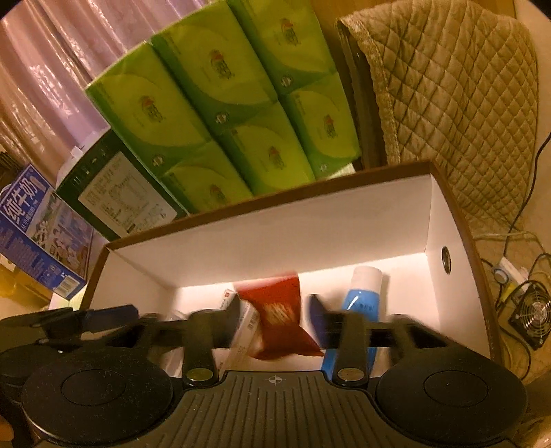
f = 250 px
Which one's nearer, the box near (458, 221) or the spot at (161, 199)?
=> the box near (458, 221)
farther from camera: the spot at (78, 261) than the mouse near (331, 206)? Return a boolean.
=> There isn't a mouse in this view.
